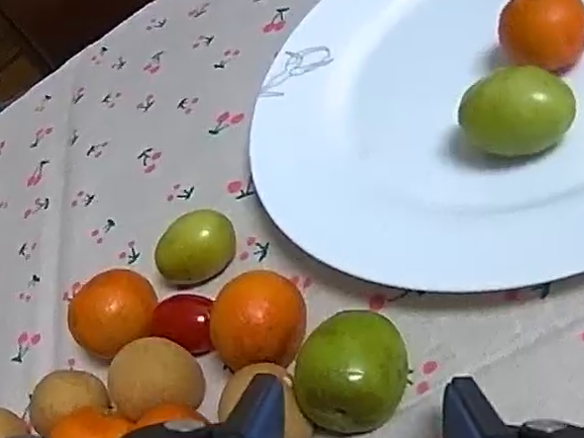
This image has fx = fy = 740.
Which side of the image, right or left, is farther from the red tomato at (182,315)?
Right.
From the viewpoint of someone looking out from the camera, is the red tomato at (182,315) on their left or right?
Left.
